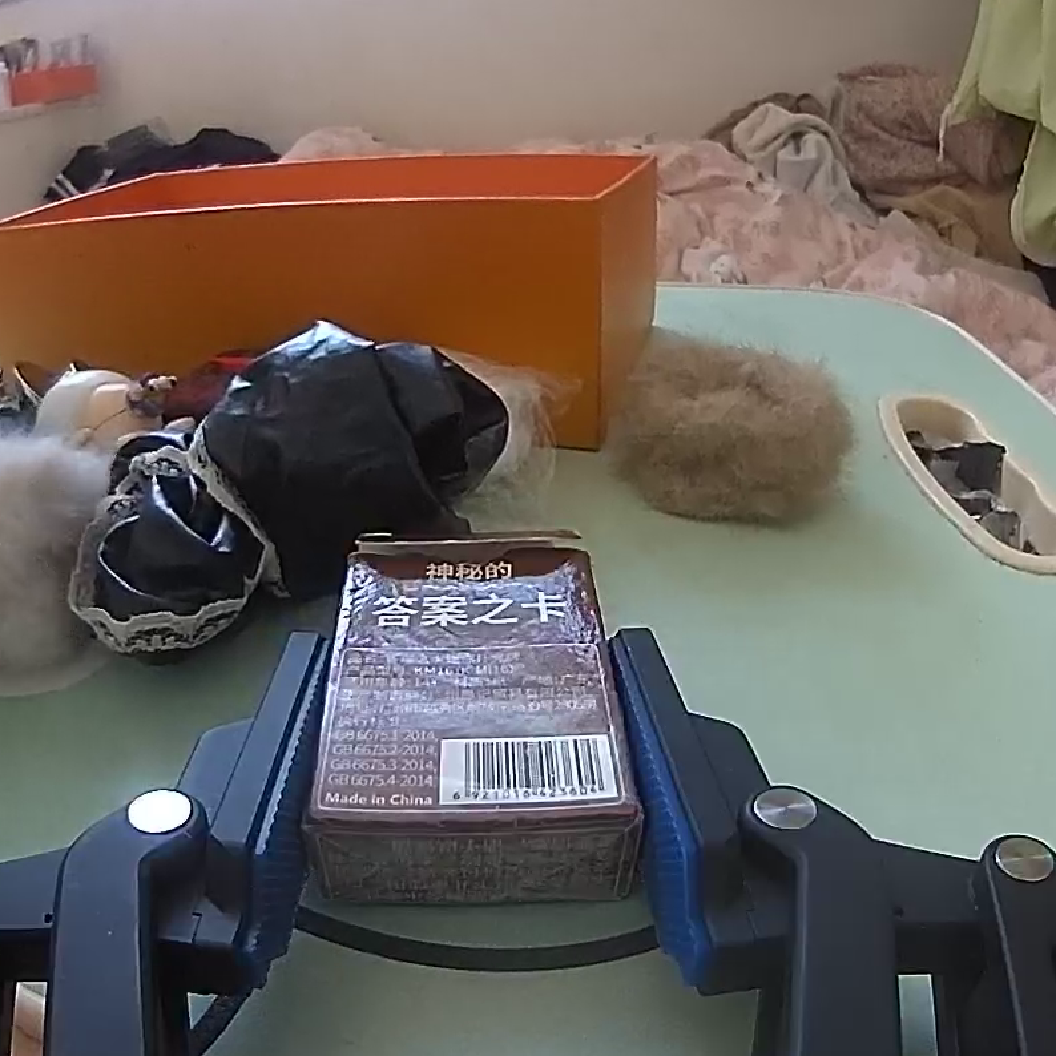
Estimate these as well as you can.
Q: Measure the width of the brown card box from the image. Tell me briefly.
A: About 3.8 cm, judging by the image.
Q: Could you work out the distance between the brown card box at (476,697) and the beige fluffy ball at (736,431)? Tell me briefly.
A: Close to 9.5 cm.
Q: Estimate depth: the brown card box. Answer in a sentence.
A: That's 10.3 cm.
Q: From where this photo was taken, how far away is the beige fluffy ball? Tell me briefly.
A: Roughly 17.1 cm.
